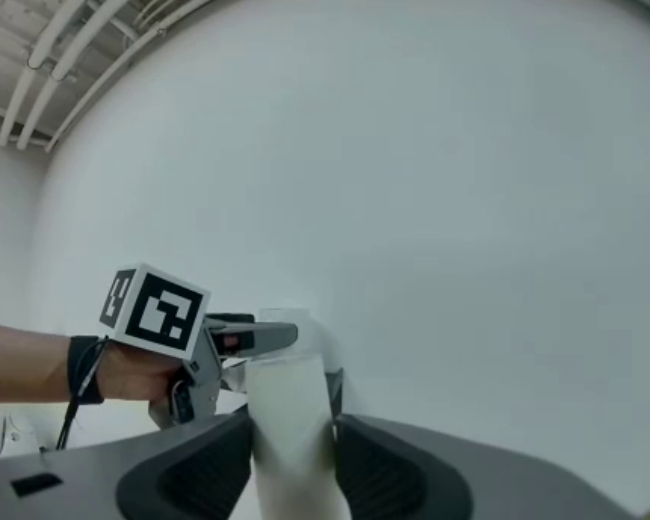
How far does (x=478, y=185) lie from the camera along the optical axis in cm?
32.0

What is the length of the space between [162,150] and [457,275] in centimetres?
73.0

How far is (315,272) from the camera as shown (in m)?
0.350

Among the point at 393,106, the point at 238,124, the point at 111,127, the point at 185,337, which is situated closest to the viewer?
the point at 185,337

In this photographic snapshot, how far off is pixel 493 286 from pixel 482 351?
0.299ft

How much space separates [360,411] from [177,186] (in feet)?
1.946

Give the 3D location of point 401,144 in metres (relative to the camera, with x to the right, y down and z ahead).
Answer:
(0.126, -0.190, 0.360)

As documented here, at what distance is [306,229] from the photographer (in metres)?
0.368

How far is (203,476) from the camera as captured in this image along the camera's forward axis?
0.046m

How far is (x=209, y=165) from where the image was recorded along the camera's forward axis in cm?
45.0

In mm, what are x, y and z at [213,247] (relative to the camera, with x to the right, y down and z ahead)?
(-211, -30, 406)

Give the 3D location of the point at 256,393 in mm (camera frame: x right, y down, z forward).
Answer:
(-29, 58, 85)

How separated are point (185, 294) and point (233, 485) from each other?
145 mm

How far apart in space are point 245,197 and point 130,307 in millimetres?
318

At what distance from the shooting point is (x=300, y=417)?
0.082m

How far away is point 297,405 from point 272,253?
0.309 metres

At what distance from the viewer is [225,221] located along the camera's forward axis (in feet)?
1.343

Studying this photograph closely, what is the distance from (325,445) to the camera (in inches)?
3.21

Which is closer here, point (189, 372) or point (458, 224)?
point (189, 372)

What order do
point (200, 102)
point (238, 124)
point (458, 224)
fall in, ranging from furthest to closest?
point (200, 102), point (238, 124), point (458, 224)

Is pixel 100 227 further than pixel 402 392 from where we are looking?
Yes

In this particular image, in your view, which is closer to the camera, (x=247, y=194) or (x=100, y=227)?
(x=247, y=194)

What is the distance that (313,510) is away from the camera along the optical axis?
0.219 ft
